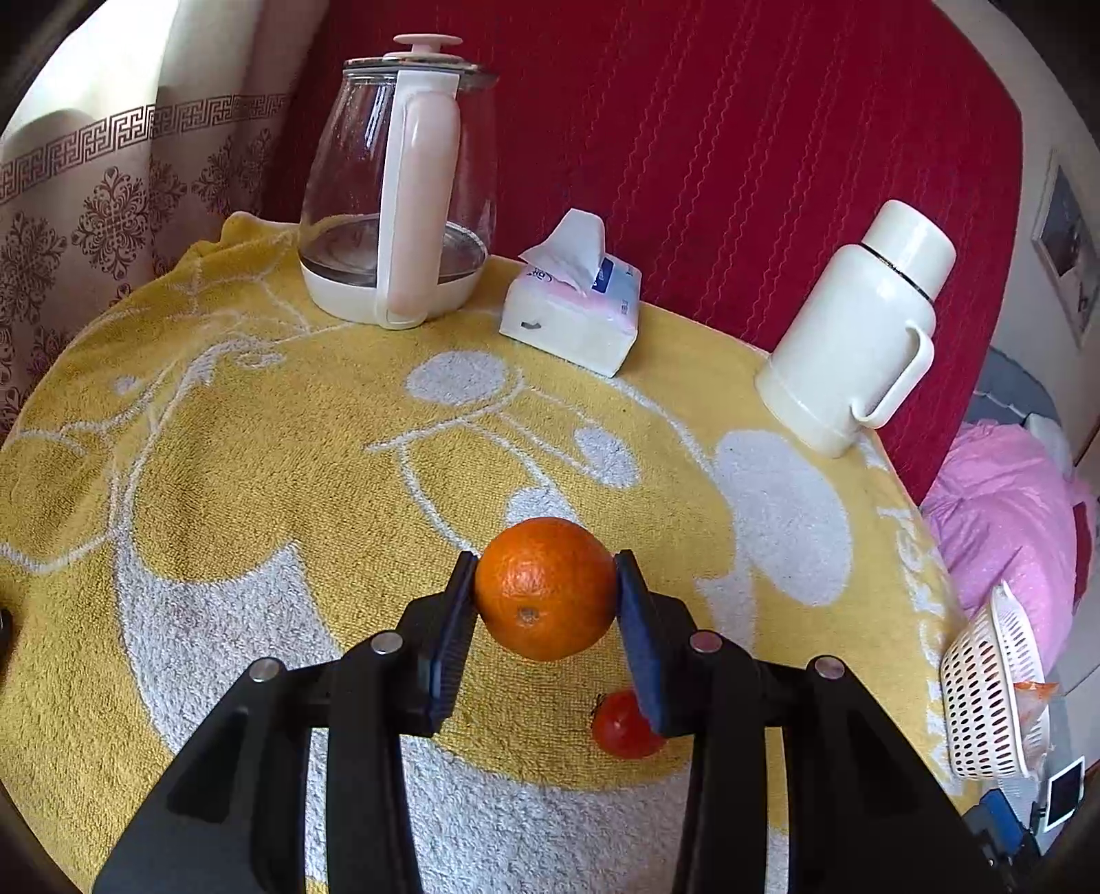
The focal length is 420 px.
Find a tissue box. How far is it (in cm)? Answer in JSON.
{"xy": [590, 327], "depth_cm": 27.9}
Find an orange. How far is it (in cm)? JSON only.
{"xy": [544, 578], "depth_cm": 10.0}
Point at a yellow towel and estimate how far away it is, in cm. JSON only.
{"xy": [234, 473], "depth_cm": 15.6}
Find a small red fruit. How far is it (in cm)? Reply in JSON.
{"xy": [620, 731], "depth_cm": 12.1}
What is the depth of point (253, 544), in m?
0.142
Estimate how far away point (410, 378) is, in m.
0.235
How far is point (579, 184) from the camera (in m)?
0.592
